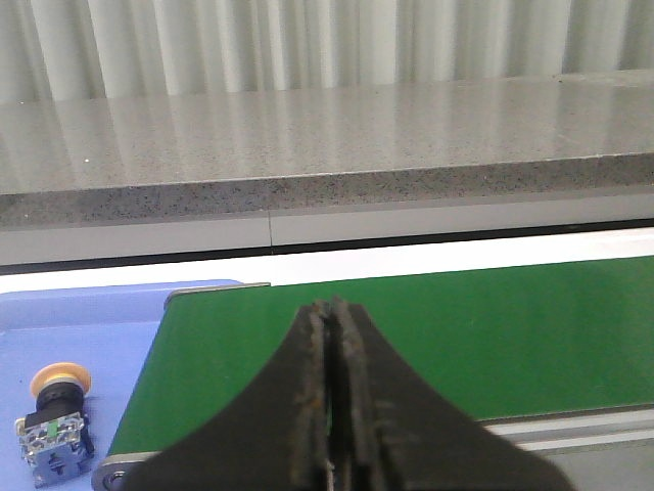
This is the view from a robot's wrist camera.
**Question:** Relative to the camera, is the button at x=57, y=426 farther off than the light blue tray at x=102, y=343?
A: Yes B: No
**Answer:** B: No

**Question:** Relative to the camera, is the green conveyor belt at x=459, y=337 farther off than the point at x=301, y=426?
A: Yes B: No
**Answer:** A: Yes

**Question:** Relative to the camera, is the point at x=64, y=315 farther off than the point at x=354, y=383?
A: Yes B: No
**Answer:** A: Yes

